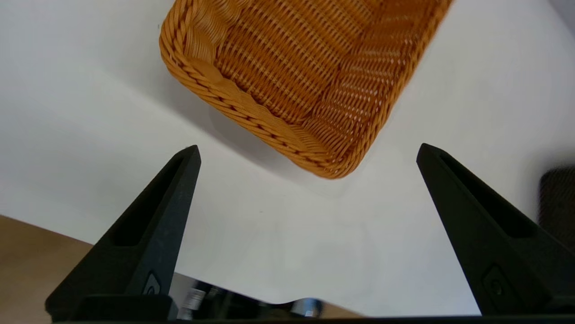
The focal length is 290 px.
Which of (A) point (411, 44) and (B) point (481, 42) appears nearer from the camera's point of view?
(A) point (411, 44)

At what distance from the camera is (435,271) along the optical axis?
45.6 cm

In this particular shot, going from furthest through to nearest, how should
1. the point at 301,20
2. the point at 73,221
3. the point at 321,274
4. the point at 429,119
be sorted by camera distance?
the point at 429,119, the point at 321,274, the point at 301,20, the point at 73,221

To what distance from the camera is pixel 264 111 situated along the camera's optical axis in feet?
0.945

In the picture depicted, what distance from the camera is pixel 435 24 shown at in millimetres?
282

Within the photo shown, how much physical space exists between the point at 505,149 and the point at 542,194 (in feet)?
0.471

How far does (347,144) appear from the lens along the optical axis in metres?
0.276

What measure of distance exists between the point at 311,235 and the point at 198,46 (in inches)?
9.76

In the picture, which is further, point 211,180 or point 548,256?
point 211,180

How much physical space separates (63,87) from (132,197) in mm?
115

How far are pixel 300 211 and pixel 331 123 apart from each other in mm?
116

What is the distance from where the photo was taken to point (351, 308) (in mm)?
405

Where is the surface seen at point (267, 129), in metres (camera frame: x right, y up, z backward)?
(-0.019, 0.029, -0.234)

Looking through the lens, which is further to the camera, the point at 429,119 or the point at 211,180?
the point at 429,119

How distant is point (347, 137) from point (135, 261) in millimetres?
239

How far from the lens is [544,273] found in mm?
65

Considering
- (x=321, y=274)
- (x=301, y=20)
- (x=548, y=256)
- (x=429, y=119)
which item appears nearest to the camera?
(x=548, y=256)

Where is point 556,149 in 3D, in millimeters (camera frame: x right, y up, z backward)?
(481, 31, -522)

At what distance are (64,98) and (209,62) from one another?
132 millimetres

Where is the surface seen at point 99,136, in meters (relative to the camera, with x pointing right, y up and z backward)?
(-0.180, 0.028, -0.270)

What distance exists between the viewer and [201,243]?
12.51 inches

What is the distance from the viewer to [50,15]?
246 mm

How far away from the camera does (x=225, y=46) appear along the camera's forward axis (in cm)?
29.1
